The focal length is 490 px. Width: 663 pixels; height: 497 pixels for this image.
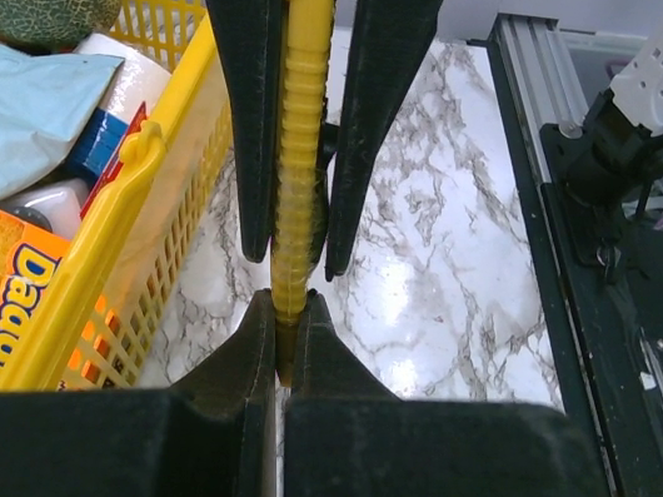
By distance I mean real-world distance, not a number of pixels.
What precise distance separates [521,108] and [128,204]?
0.565m

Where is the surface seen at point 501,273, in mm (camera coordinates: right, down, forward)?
(174, 26, 509)

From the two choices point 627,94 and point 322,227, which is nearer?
point 322,227

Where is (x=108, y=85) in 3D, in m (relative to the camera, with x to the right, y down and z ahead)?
(-0.176, -0.128, 0.376)

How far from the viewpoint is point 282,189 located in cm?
10.7

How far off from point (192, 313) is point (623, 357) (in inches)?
16.32

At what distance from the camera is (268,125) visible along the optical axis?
3.88 inches

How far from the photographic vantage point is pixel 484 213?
546 mm

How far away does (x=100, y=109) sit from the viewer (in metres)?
0.376

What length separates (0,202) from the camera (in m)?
0.299

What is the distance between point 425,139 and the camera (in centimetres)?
58.8

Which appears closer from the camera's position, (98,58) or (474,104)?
(98,58)

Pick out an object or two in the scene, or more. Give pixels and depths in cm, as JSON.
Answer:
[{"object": "basket", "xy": [160, 149], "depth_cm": 22.8}]

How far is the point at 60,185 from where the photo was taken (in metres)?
0.327

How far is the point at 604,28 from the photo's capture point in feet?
2.450

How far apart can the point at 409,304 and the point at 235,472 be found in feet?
1.422

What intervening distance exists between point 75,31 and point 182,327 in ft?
0.871

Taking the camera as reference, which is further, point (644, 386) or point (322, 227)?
point (644, 386)
